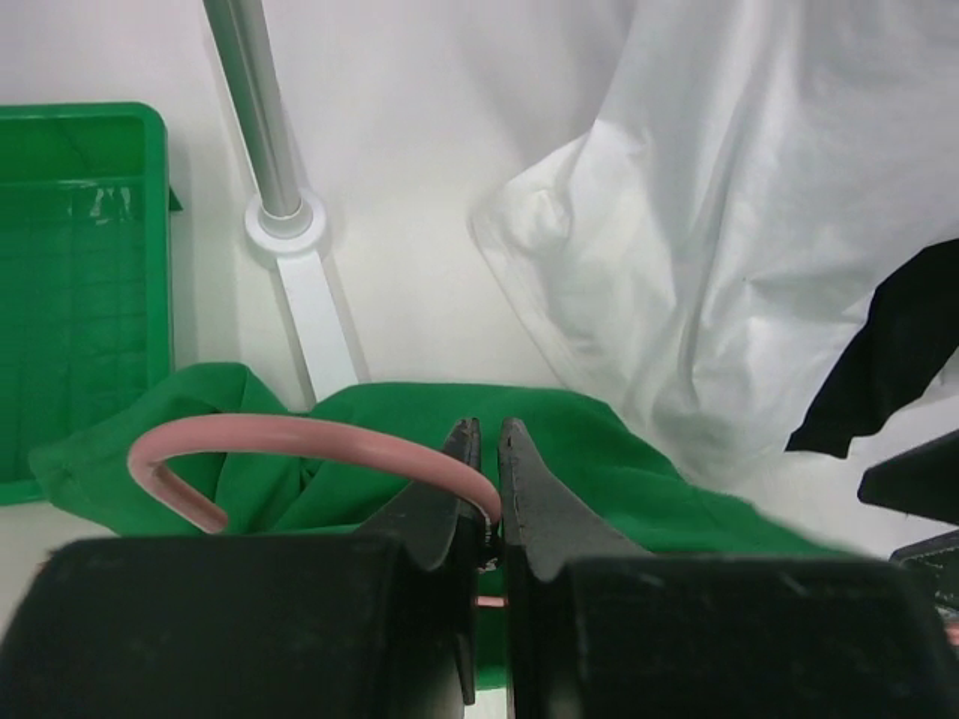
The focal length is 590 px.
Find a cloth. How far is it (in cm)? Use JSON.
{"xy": [691, 258], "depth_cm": 39.6}
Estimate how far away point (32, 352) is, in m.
0.371
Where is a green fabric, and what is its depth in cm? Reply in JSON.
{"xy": [267, 493], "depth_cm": 33.5}
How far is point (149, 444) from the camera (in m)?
0.087
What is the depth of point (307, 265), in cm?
40.1
